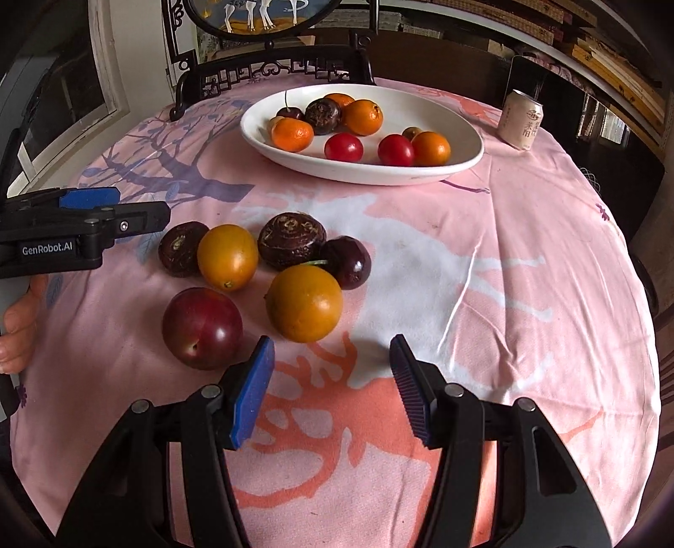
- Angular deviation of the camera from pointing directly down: 35°
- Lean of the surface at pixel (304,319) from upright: 44°
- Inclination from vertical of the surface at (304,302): 65°
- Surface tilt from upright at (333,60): 7°
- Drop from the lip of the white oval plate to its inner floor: 0.031m
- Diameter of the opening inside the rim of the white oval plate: 0.239m
